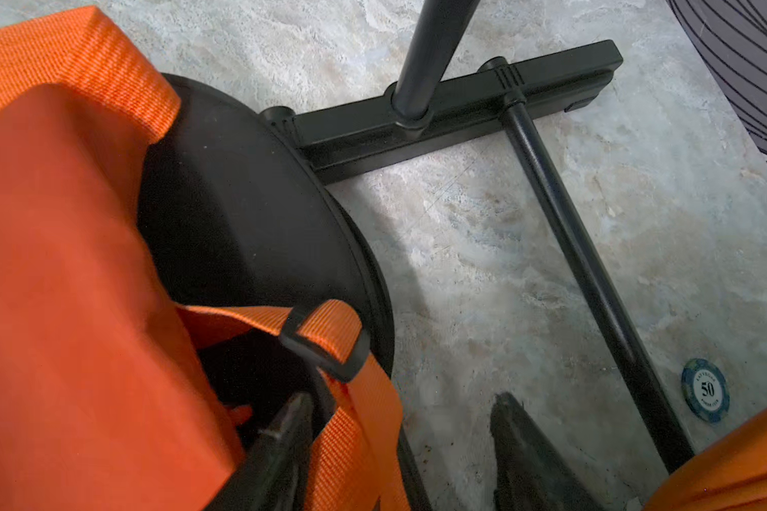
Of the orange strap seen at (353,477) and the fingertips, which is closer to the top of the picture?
The fingertips.

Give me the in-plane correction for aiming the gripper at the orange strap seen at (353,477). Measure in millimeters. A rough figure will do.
12 mm to the left, then 19 mm down.

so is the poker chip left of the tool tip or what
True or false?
False.

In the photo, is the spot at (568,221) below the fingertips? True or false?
False.

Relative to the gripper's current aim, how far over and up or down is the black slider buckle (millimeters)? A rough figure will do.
28 mm to the left, then 8 mm up.

